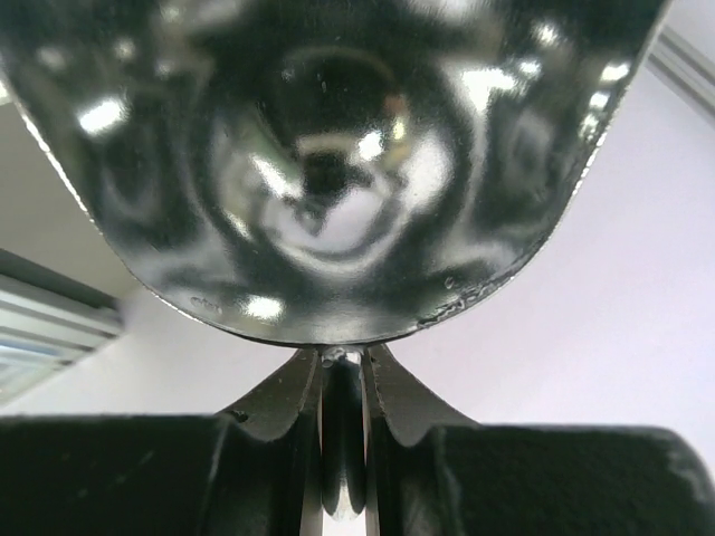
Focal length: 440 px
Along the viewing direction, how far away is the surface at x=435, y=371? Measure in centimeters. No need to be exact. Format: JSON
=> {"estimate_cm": 45}
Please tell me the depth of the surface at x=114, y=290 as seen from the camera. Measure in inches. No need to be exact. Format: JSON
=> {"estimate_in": 18}
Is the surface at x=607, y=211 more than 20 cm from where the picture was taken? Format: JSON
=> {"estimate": true}
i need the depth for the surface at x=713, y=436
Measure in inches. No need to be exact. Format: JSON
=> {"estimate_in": 16}
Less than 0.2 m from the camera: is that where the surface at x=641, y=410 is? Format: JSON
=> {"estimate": false}
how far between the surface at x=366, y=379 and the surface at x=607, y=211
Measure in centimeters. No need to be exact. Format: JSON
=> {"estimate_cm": 48}
